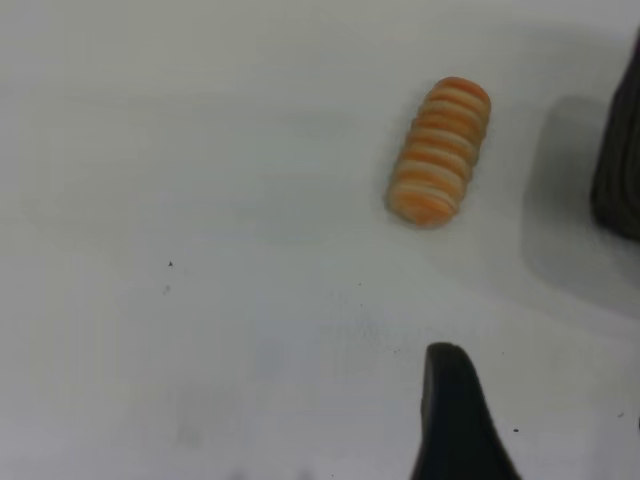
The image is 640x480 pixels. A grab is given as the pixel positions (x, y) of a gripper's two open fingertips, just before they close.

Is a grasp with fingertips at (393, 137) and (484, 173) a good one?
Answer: Yes

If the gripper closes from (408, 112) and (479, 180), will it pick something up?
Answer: Yes

